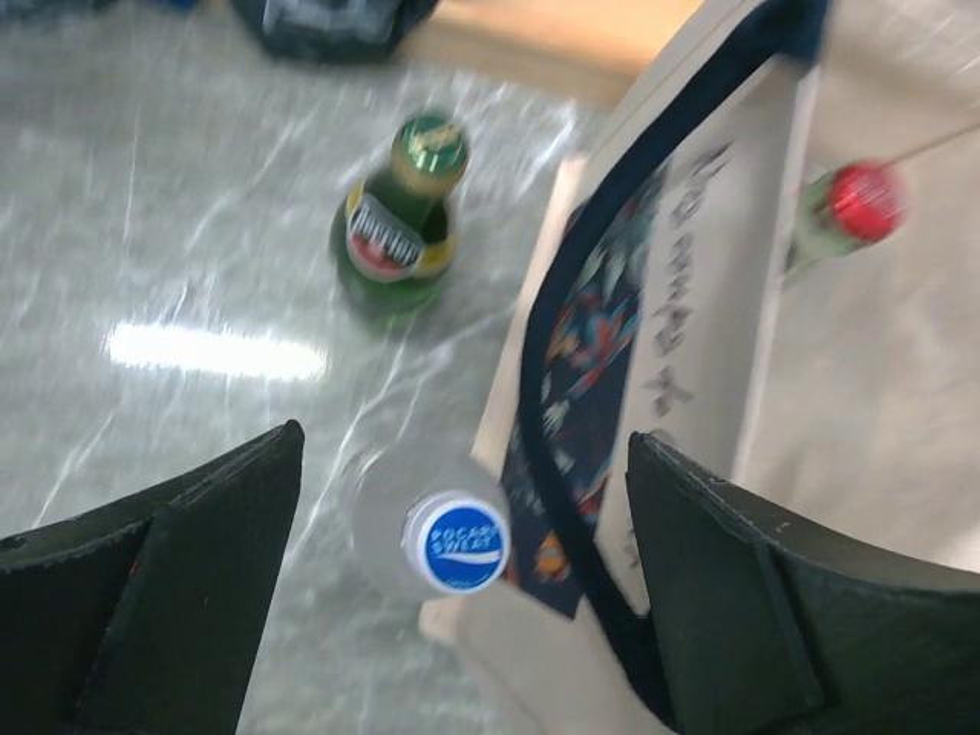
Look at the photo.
Operator: Which way should I jog the tool to line it up with the bag at (720, 322), left or right?
Robot: right
Operator: Which way should I jog the tool to line it up with the green bottle at (398, 222), left or right?
Robot: left
Operator: Would the hand remain short of the green bottle at (398, 222) following a 200 mm forward move along its axis?
Robot: nope
Operator: How much approach distance remains between the fingertips and the bag at (720, 322)?
Robot: Close to 61 mm.
